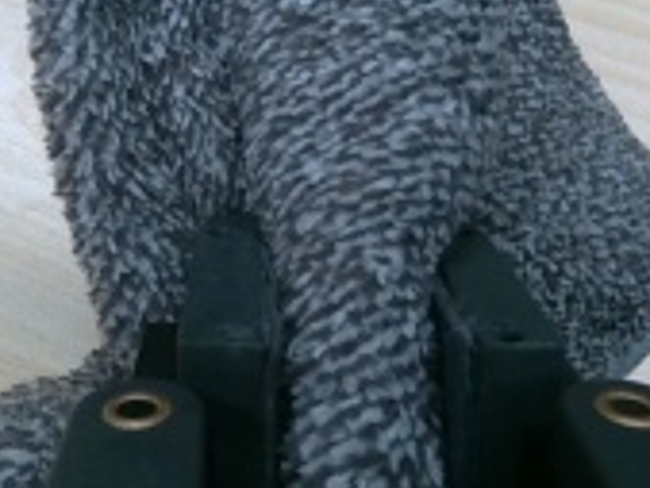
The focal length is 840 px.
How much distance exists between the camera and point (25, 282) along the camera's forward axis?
0.176 meters

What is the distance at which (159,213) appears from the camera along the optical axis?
0.095 metres

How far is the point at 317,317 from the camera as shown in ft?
0.282

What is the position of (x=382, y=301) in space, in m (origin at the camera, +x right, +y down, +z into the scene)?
(0.006, 0.006, 0.085)

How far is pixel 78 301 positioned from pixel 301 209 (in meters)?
0.100

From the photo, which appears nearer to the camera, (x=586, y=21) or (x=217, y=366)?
(x=217, y=366)

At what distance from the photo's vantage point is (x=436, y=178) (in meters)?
0.091

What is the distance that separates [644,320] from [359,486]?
7.1cm

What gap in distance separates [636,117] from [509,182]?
0.127 m

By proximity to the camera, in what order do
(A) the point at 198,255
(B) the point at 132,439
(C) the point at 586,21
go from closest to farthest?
1. (B) the point at 132,439
2. (A) the point at 198,255
3. (C) the point at 586,21

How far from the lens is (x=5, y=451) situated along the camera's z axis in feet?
0.271

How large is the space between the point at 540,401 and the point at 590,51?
0.169 metres

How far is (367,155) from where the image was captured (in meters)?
0.092

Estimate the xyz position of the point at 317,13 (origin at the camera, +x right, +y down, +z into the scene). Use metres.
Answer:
(-0.001, -0.027, 0.098)

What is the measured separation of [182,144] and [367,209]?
0.99 inches

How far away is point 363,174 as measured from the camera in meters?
0.091

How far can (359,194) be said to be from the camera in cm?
9.0

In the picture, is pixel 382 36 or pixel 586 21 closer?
pixel 382 36

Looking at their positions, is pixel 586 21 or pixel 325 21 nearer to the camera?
pixel 325 21

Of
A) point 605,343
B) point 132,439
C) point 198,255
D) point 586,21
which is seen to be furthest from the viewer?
point 586,21

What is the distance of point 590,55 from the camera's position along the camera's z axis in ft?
0.735

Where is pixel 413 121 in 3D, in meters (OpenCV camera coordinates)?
(0.010, -0.014, 0.093)
